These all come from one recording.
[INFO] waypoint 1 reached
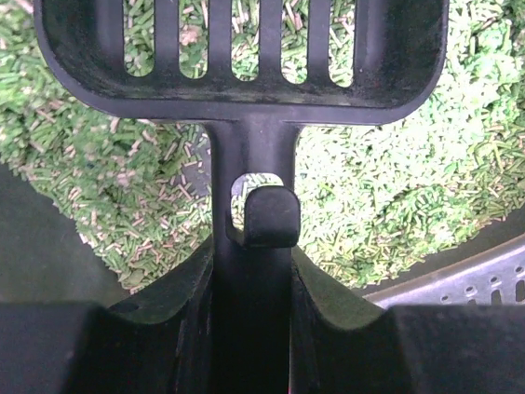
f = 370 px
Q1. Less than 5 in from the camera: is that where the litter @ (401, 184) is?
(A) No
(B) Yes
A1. A

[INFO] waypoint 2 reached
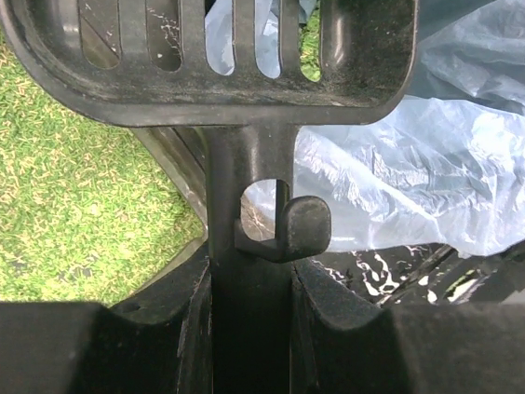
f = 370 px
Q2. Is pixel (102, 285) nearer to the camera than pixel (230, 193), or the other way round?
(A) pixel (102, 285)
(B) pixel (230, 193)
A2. B

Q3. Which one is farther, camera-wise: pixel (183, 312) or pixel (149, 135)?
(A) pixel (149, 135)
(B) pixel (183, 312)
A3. A

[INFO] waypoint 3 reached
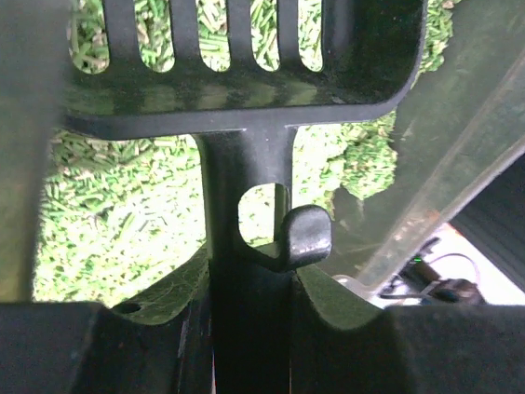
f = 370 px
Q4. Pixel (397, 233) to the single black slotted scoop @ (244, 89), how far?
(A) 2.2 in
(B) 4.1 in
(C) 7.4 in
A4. C

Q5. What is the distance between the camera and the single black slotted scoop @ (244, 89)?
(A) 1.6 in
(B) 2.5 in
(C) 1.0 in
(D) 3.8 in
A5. D

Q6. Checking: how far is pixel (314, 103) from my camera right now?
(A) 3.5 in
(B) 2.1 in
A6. A

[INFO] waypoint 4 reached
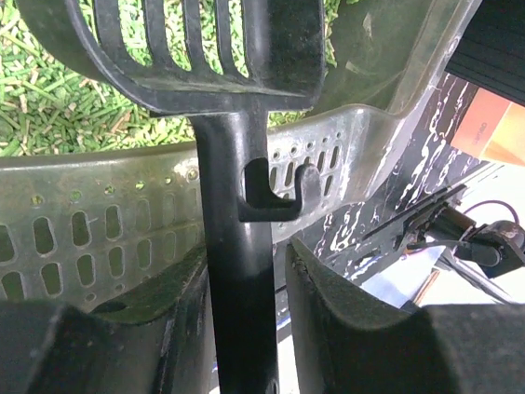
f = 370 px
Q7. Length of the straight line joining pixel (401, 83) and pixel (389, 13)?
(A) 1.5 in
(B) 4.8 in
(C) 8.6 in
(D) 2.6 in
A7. A

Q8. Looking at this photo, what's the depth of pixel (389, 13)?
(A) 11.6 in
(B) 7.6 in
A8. B

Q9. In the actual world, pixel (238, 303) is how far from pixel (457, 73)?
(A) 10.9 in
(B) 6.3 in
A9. A

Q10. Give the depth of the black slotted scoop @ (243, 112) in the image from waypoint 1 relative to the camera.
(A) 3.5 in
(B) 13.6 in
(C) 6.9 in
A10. A

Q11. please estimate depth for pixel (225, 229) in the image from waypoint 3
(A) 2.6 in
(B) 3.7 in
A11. B

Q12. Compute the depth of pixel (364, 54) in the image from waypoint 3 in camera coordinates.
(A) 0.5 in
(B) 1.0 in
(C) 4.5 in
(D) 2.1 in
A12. C

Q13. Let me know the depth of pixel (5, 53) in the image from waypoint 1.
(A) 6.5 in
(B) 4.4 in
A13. B

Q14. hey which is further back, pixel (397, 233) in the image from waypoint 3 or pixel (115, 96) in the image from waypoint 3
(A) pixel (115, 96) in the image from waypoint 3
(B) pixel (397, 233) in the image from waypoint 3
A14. B

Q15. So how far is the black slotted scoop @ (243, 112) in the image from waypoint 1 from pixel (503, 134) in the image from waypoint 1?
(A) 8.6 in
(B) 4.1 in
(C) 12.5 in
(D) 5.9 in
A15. D

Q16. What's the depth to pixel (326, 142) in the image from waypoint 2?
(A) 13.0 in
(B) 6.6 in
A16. B

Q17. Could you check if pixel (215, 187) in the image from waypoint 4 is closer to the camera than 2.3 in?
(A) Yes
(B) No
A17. B

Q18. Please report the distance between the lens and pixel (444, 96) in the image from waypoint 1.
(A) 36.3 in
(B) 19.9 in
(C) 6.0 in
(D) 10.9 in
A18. C

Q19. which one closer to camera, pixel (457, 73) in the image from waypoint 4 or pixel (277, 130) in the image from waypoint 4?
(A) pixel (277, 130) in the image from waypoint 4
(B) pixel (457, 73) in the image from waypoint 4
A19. A

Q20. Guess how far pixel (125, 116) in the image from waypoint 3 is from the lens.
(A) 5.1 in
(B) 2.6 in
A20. B

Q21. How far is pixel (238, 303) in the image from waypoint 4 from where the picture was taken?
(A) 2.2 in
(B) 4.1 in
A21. B

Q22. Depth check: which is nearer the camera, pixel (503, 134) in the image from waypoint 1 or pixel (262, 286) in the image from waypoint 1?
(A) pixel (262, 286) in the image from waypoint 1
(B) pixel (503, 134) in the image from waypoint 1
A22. A

